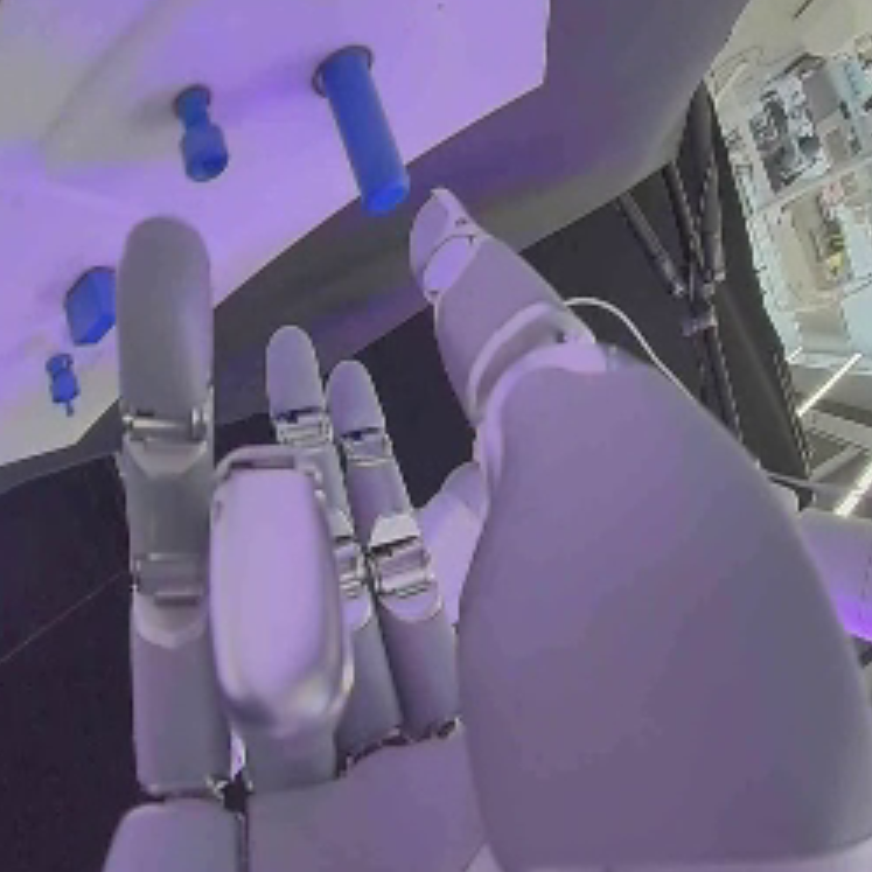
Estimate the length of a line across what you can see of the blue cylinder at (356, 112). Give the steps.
Real span ≈ 4.5 cm
Edge pixels: (338, 55), (388, 208)
Span in the image = √((388 − 338)² + (208 − 55)²) = 161 px
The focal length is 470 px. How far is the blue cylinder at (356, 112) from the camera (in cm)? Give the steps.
Distance = focal length × real span ÷ span in the image = 470 × 4.5 ÷ 161 = 13.1 cm
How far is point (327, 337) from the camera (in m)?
0.49
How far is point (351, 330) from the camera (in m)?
0.54
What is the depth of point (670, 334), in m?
0.69
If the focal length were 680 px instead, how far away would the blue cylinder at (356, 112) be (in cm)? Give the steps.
Distance = focal length × real span ÷ span in the image = 680 × 4.5 ÷ 161 = 19.0 cm
